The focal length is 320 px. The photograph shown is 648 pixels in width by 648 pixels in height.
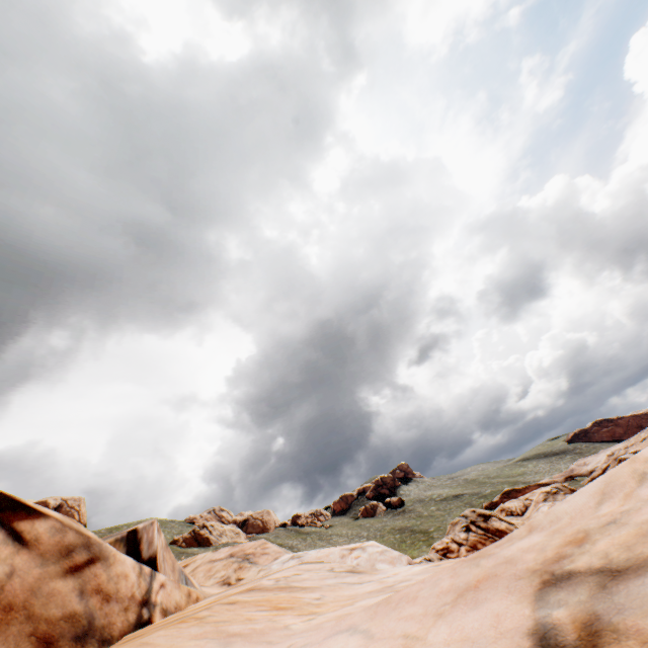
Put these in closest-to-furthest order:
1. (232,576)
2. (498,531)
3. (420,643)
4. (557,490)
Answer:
(420,643)
(232,576)
(498,531)
(557,490)

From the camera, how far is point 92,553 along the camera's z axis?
6109mm

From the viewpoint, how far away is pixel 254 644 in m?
3.82

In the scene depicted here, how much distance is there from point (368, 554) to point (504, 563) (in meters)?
19.7

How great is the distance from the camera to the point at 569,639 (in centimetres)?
173

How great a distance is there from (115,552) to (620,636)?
26.4 feet

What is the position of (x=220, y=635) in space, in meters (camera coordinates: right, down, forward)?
(-1.31, 3.92, 4.07)

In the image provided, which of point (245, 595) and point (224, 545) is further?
point (224, 545)

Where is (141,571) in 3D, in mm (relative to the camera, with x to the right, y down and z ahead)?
(-3807, 5157, 6750)

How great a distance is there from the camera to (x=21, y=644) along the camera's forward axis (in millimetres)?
4523

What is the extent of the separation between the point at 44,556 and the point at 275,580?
4360 millimetres

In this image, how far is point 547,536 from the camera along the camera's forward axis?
3.14 meters

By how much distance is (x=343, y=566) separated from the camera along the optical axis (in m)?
8.41

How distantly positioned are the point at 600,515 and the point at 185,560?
3043 centimetres

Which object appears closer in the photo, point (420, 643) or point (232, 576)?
point (420, 643)

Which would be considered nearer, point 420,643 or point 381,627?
point 420,643

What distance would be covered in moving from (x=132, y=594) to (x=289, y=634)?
4.11m

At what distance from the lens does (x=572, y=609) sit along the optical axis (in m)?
1.97

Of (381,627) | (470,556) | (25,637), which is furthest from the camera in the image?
(25,637)

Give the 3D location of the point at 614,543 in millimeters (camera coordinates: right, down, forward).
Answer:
(2191, 1656, 2447)

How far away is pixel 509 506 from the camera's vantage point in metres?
60.8

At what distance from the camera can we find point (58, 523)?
5961 mm

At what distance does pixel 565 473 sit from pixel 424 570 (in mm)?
93010
